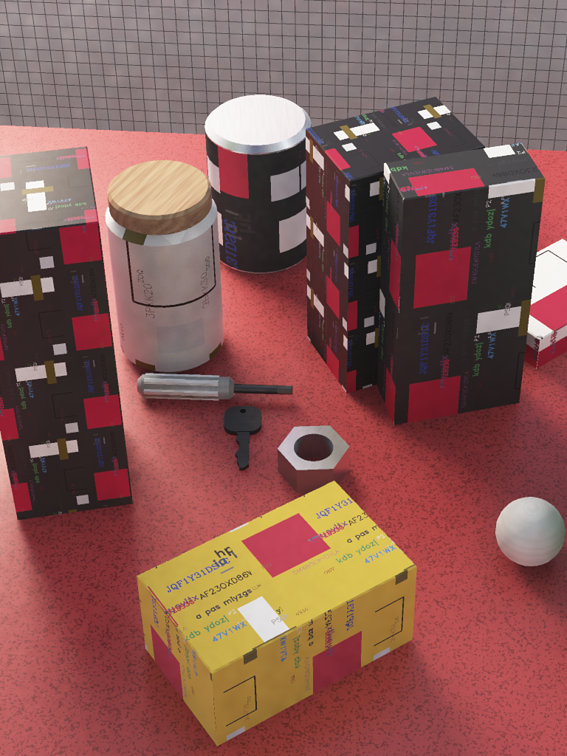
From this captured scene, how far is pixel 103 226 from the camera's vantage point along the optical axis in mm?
1133

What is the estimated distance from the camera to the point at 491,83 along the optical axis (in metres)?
1.40

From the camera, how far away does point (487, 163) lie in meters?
0.87

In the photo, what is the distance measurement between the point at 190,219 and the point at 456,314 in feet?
0.57

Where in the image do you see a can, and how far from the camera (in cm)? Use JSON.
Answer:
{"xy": [258, 181], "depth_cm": 102.7}

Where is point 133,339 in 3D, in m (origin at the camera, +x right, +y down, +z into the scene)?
(-0.099, -0.026, 0.987)

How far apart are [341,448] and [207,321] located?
0.442 ft

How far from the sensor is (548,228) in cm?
112.1

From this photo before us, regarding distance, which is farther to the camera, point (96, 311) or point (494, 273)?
point (494, 273)

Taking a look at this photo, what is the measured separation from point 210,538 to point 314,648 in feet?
0.44

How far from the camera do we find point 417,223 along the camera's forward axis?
33.82 inches

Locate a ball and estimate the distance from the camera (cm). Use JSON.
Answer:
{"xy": [530, 531], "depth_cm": 84.4}

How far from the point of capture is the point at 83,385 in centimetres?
84.4

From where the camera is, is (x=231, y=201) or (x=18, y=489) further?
(x=231, y=201)

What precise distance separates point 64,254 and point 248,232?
0.951 ft

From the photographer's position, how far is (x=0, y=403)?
2.760ft

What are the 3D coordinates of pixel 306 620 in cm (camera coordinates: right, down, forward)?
(1.2, 12.4, 76.3)

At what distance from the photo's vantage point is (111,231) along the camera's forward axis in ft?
3.08

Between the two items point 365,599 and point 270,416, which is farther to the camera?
point 270,416
